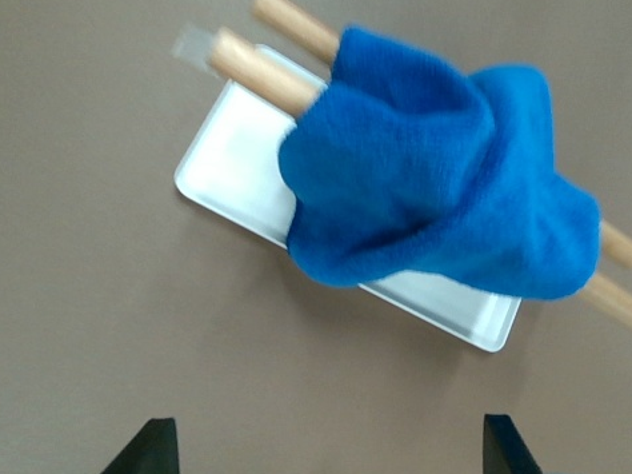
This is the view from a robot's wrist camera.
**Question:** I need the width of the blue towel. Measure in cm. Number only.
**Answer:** 12.3

